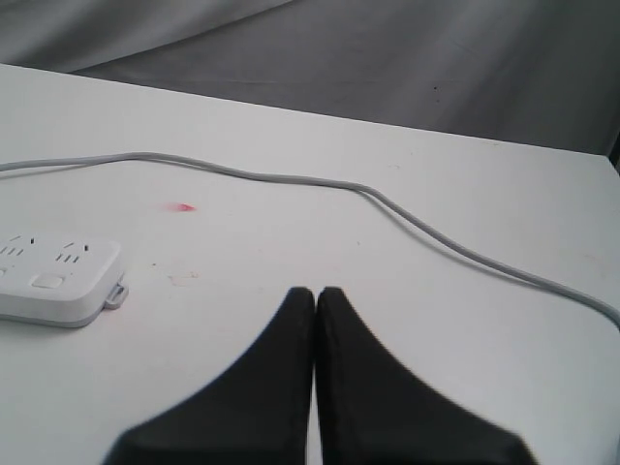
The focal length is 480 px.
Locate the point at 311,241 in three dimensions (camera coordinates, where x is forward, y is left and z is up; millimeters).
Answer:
(447, -2, -26)

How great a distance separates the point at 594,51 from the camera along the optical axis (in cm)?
109.4

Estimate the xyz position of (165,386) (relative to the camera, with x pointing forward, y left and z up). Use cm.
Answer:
(30.7, 9.2, -11.0)

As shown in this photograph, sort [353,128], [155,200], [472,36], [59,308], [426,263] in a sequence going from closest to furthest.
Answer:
[59,308] → [426,263] → [155,200] → [353,128] → [472,36]

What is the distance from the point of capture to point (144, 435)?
5.5cm

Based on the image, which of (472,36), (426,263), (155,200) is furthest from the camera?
(472,36)

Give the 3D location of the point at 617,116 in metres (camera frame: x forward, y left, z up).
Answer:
(1.150, -0.737, 0.232)

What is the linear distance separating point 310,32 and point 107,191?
83.0 centimetres

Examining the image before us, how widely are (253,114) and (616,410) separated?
53.9cm

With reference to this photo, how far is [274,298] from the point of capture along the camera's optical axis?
0.380 meters

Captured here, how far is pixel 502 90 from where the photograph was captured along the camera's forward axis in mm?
1185

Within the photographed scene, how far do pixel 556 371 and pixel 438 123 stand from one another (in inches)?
38.81

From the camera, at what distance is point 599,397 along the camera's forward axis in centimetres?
33.0

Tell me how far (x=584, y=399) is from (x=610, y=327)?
9.0cm

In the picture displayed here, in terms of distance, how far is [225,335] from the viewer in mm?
345

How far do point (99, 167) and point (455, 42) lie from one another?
36.08 inches

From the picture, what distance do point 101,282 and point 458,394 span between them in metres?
0.259

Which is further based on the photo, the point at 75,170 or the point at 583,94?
the point at 583,94

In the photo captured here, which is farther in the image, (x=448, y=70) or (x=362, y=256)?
(x=448, y=70)

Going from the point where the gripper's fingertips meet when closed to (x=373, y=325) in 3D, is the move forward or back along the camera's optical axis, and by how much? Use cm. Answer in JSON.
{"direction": "forward", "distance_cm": 24.6}

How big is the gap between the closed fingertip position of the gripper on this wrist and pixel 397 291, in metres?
0.293

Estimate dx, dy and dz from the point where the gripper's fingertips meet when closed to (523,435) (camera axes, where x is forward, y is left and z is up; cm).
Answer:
(18.1, -13.3, -10.5)

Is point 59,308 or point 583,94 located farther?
point 583,94

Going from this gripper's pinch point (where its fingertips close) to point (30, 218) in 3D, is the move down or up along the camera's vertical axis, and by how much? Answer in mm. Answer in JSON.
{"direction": "up", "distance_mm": 29}

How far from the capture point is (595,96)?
3.747ft

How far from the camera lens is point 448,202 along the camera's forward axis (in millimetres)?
526

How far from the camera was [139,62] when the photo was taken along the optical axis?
4.215ft
